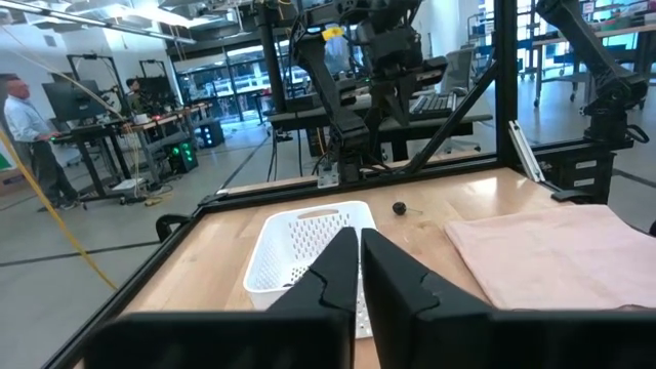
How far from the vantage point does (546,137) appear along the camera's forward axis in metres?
2.931

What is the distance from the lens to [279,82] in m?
1.263

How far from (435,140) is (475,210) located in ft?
0.763

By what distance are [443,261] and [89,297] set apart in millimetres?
2365

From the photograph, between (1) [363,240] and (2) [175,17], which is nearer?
(1) [363,240]

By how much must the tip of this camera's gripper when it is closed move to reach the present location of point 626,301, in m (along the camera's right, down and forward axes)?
(0.292, 0.097, 0.225)

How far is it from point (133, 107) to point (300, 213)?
4.155 m

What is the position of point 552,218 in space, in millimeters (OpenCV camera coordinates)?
(345, 48, 509)

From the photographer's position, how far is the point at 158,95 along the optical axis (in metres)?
4.295

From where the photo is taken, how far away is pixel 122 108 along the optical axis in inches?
144.87

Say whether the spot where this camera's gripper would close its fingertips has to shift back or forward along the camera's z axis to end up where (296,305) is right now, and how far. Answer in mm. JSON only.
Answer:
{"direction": "back", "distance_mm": 50}

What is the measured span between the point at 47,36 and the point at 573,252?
18.908 feet

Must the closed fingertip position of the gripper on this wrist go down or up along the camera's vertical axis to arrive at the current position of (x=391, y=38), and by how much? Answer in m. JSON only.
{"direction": "up", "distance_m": 0.246}

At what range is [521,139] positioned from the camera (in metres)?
0.711

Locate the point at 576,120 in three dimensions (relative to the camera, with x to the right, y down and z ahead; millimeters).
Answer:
(2460, -672, 3282)

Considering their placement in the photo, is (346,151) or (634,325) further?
(346,151)

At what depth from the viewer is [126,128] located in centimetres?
357.7

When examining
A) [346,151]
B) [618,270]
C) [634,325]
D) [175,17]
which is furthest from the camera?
[175,17]

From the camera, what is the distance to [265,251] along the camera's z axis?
0.445m

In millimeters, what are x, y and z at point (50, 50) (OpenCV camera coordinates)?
(-3564, -1743, 4181)

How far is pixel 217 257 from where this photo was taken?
582 mm

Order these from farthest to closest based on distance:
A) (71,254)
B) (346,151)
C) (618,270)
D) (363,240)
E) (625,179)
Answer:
(71,254), (625,179), (346,151), (618,270), (363,240)

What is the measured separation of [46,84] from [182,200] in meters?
1.841

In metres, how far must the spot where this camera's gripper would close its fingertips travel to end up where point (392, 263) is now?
0.031

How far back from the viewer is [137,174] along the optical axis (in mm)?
3843

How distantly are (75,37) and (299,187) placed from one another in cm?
517.3

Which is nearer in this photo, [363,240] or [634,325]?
[634,325]
